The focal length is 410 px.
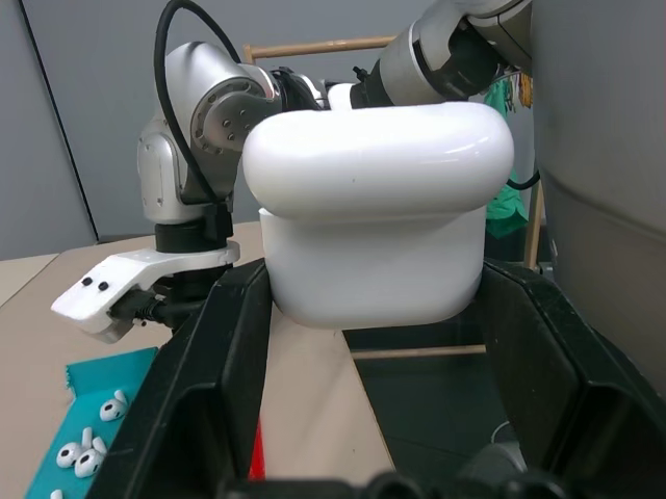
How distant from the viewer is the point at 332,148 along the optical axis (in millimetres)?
73

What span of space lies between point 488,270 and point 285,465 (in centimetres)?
21.1

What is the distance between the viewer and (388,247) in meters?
0.087

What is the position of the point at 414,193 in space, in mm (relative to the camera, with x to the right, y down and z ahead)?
(15, -11, 75)

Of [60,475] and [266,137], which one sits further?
[60,475]

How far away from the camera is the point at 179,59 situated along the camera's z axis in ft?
0.847

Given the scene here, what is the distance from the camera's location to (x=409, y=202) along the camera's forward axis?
0.249 feet

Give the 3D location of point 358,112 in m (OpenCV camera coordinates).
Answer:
(0.005, -0.026, 0.077)

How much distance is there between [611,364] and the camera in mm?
61

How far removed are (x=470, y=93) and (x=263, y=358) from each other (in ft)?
0.904

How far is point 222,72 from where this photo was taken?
0.839ft

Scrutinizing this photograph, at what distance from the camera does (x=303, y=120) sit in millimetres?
76

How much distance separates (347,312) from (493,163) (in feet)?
0.143

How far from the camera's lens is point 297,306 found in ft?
0.305

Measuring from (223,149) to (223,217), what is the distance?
4.8 centimetres

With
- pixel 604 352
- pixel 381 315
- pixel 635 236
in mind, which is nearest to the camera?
pixel 604 352

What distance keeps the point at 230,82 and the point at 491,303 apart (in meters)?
0.227

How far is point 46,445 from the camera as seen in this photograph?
276 millimetres

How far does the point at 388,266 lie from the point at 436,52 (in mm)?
246

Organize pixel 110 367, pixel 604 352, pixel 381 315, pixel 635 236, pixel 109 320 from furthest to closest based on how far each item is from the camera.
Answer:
1. pixel 110 367
2. pixel 109 320
3. pixel 635 236
4. pixel 381 315
5. pixel 604 352

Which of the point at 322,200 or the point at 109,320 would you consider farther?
the point at 109,320

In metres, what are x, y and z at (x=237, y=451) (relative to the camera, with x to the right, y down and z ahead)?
(-0.016, 0.033, 0.068)

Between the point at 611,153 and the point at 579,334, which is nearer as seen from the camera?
the point at 579,334
